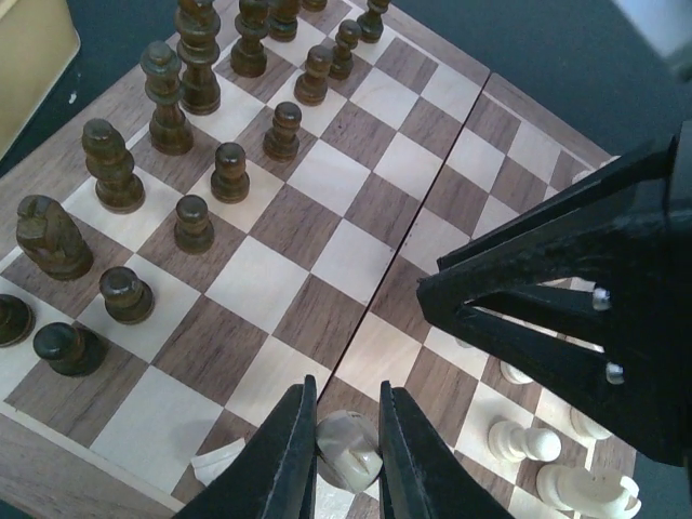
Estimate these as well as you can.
Checking the spot at [503, 168] against the spot at [221, 458], the farther from the camera turns out to be the spot at [503, 168].
The camera is separated from the spot at [222, 494] by 5.3cm.
In camera coordinates, the spot at [528, 411] has a depth of 18.5cm.
Straight-line distance, the spot at [503, 168] to the spot at [322, 130]: 10.1cm.
